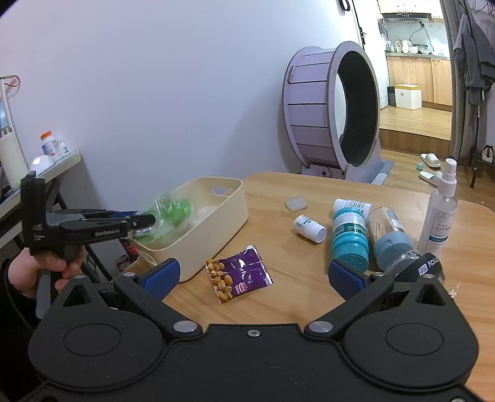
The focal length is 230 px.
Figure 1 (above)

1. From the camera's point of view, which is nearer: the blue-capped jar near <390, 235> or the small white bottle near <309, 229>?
the blue-capped jar
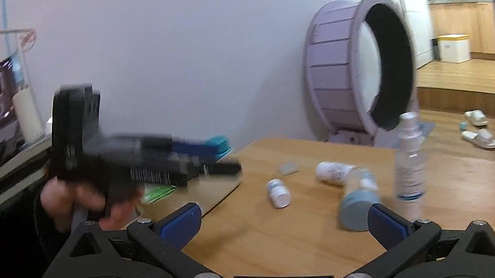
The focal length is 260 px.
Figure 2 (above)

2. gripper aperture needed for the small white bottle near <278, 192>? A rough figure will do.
Close to 32mm.
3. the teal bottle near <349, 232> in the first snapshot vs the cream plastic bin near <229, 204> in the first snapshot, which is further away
The cream plastic bin is the farther one.
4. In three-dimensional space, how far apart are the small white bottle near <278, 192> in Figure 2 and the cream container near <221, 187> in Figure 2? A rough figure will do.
Close to 113mm.
